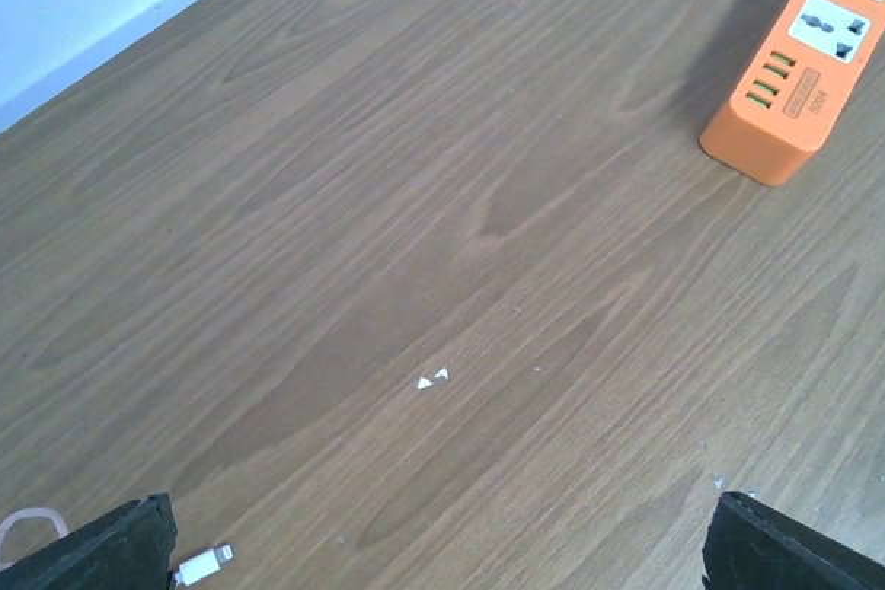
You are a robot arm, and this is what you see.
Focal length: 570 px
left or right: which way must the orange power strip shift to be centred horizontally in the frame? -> left
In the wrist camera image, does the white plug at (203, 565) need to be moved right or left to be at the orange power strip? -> right
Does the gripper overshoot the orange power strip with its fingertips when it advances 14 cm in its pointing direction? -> no
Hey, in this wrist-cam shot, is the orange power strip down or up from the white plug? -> up
